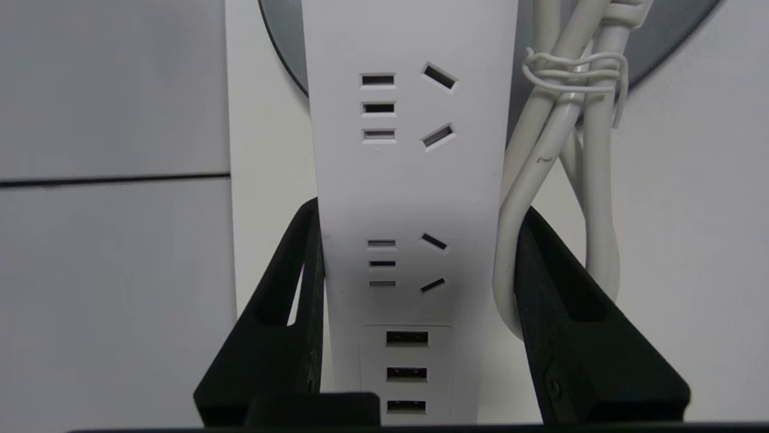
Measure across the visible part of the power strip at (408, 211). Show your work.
Physical size ≈ 4.6 cm
Opposite edges: (319, 211), (498, 211)
Size in pixels = 498 − 319 = 179 px
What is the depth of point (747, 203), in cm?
15.8
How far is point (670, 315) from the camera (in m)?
0.17
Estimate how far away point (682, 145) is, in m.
0.17
